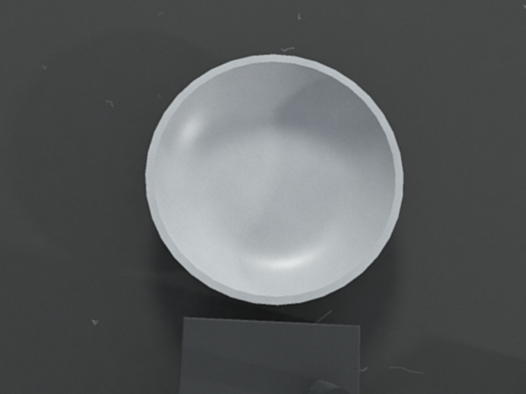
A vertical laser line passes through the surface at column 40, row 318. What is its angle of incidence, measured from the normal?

0 degrees

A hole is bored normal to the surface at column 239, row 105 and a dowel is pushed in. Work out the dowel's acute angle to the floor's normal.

33 degrees

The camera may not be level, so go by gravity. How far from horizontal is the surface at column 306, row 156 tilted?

0 degrees

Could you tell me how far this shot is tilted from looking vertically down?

13 degrees

